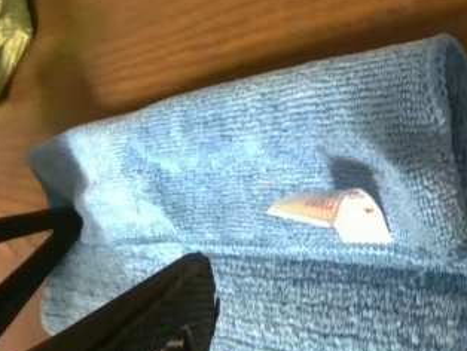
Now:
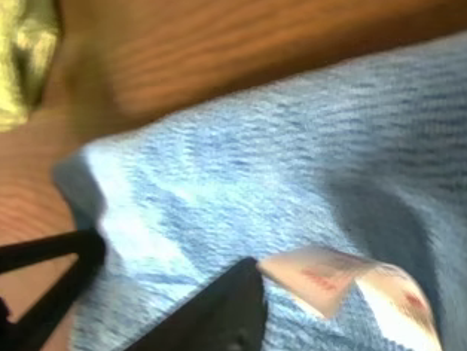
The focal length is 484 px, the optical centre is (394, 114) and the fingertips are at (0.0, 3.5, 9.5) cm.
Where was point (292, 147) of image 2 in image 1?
[268, 123]
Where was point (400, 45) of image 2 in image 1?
[341, 54]
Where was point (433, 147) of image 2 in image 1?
[367, 120]
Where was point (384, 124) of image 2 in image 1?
[335, 106]
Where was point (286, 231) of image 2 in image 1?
[257, 186]
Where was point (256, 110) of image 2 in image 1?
[238, 97]
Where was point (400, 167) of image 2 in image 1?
[347, 132]
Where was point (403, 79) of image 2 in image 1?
[345, 77]
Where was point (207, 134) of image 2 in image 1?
[196, 115]
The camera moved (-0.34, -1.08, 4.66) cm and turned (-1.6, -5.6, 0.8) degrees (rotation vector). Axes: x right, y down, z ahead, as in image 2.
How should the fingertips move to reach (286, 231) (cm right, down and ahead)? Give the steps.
Match in image 1: (257, 186)
Lens distortion: small
Corrected for the turn = (257, 186) rotated by (1.6, 5.6, -0.8) degrees = (308, 172)
Disparity in y = 172 - 231 = -59 px
Pixels from centre = 172 - 114 = 58 px
Depth = (focal length · move down - pixels from centre · move ahead) / disparity = (484 · (-1.08) - 58 · 4.66) / (-59) = (-522.72 - 270.28) / (-59) = -793 / (-59) = 13.4 cm
Right of the camera = (x - centre x) · depth / focal length = (286 - 394) · 13.4 / 484 = -3.0 cm
Down from the camera = (y - centre y) · depth / focal length = (231 - 114) · 13.4 / 484 = 3.2 cm
Offset = (right, down, depth) - fingertips = (-3.0, 3.2, 13.4) - (0.0, 3.5, 9.5) = (-3.0, -0.3, 3.9) cm
Between the fingers? no
